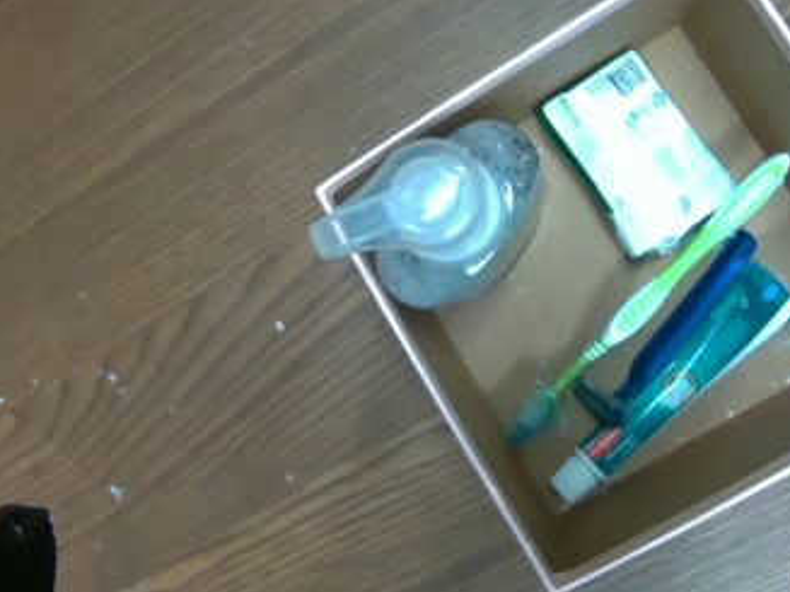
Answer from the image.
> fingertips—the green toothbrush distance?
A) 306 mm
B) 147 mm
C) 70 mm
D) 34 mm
A) 306 mm
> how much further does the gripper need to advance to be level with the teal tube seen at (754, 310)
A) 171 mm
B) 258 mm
B) 258 mm
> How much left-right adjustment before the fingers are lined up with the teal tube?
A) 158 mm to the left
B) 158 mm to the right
B) 158 mm to the right
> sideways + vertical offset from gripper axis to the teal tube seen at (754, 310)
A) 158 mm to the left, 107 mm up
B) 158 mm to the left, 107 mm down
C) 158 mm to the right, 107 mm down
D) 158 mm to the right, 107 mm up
C) 158 mm to the right, 107 mm down
